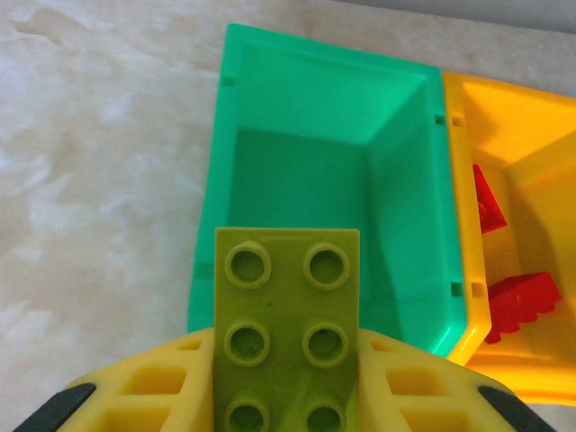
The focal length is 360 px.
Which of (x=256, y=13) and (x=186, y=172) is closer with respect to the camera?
(x=186, y=172)

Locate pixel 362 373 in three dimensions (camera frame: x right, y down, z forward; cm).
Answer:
(1.5, 3.0, 6.8)

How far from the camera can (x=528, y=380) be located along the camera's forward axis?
0.19m

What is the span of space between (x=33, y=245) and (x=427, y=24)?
0.36 m

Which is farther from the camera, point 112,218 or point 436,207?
point 112,218

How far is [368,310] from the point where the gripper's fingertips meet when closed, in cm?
13.6

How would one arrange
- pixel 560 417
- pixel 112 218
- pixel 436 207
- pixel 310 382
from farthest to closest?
pixel 560 417
pixel 112 218
pixel 436 207
pixel 310 382

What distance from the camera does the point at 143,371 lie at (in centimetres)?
6.7

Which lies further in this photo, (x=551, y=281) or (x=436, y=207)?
(x=551, y=281)

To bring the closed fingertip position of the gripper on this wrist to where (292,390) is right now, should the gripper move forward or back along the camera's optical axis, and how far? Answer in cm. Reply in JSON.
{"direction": "back", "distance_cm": 2.4}

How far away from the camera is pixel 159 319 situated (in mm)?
202

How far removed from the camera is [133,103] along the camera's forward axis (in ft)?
0.78

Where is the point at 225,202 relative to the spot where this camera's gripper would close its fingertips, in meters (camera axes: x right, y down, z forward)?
(-0.024, -0.041, 0.054)

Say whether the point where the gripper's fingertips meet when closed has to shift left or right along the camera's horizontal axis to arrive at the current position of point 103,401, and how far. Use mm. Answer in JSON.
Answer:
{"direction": "left", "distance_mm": 30}

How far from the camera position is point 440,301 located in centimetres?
16.1

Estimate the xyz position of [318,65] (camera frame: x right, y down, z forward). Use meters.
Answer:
(0.019, -0.081, 0.185)

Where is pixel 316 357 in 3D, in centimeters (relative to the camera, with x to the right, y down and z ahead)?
(0.7, 2.8, 7.0)

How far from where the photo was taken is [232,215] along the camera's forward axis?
8.86 inches

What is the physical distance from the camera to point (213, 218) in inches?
5.71

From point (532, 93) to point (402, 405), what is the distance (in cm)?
22.4

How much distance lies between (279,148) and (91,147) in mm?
121

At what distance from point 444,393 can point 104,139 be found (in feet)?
0.76

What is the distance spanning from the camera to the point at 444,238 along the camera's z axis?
16.6cm

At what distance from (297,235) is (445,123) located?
0.503ft

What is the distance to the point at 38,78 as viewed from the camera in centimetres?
22.9

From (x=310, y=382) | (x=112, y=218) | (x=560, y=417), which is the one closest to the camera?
(x=310, y=382)

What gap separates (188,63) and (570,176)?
0.896 feet
